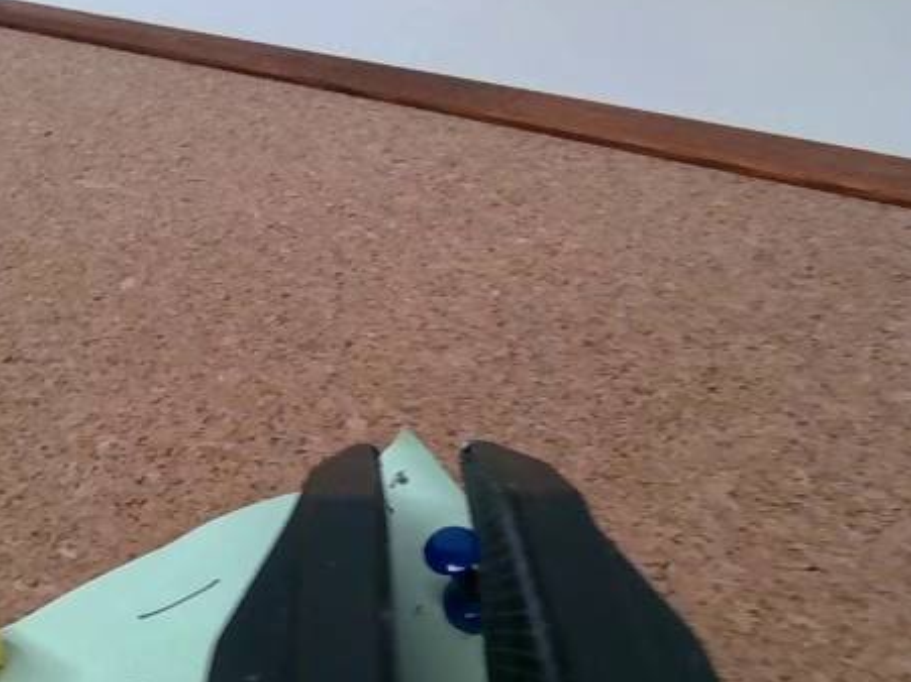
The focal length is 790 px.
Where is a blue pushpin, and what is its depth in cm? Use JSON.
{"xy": [453, 549], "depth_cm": 9.5}
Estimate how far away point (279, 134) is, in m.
0.200
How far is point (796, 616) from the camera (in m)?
0.097
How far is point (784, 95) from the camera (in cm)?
21.8
